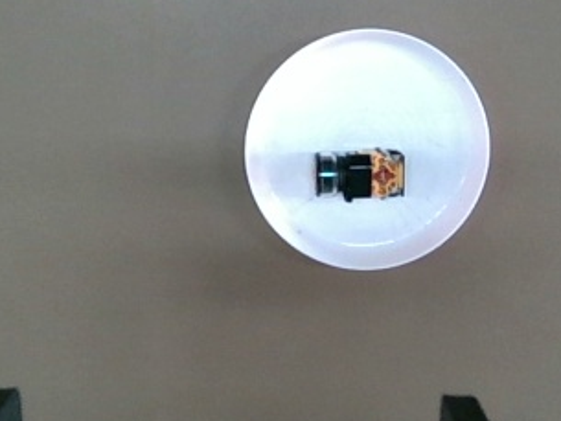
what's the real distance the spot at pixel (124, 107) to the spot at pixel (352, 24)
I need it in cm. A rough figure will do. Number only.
18
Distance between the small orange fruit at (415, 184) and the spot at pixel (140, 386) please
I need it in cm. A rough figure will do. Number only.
Not found
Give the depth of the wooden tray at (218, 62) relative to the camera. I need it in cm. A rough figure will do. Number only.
Can't see any wooden tray
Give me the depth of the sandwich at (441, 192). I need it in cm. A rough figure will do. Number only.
Can't see any sandwich
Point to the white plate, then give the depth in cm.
(436, 105), 53 centimeters
